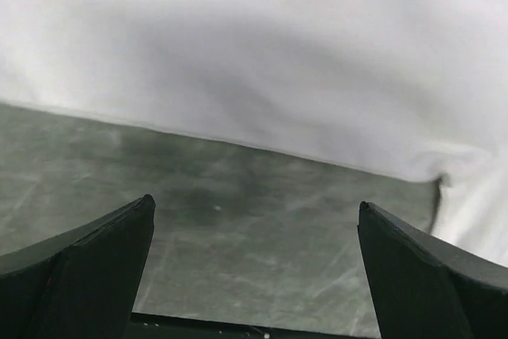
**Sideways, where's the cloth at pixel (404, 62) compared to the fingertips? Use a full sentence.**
The lateral move that lines the hand up with the cloth at pixel (404, 62) is 0.071 m right.

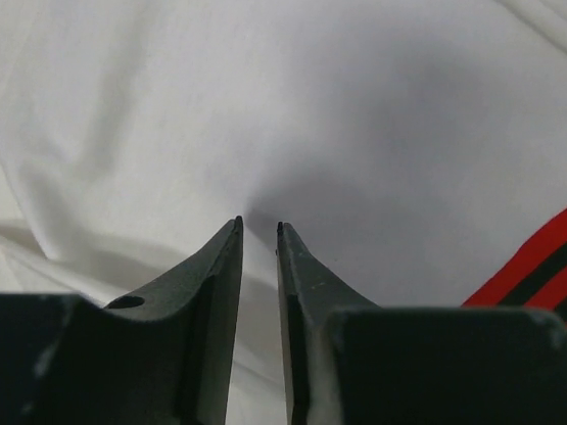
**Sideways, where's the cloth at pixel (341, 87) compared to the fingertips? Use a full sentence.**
The lateral move that lines the hand up with the cloth at pixel (341, 87) is 0.028 m right.

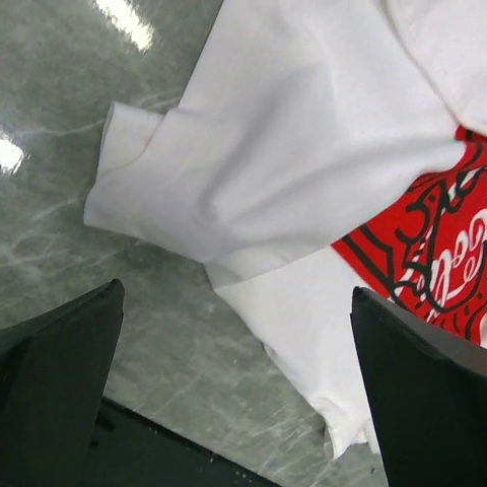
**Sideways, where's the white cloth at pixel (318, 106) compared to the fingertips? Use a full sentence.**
The lateral move that lines the hand up with the white cloth is 0.049 m right.

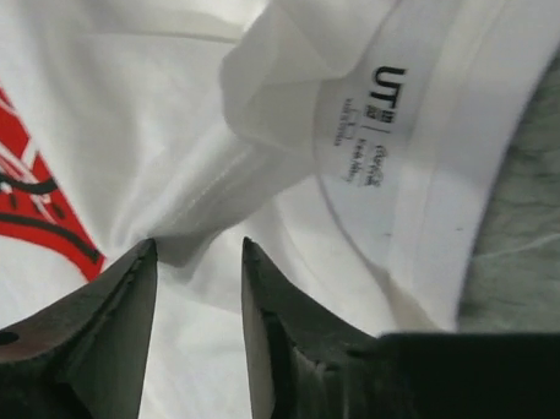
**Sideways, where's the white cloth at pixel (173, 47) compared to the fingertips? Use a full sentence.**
The lateral move that lines the hand up with the white cloth at pixel (173, 47) is 0.010 m left.

